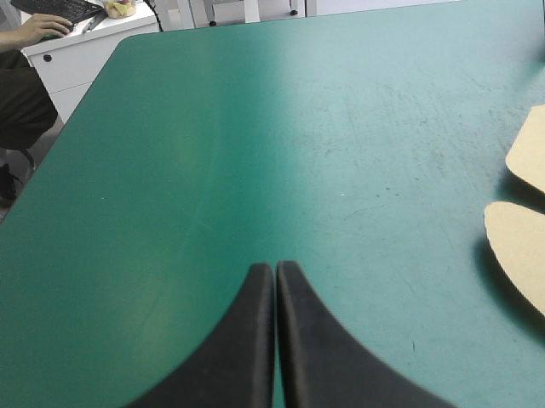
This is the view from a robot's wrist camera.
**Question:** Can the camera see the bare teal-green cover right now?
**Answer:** yes

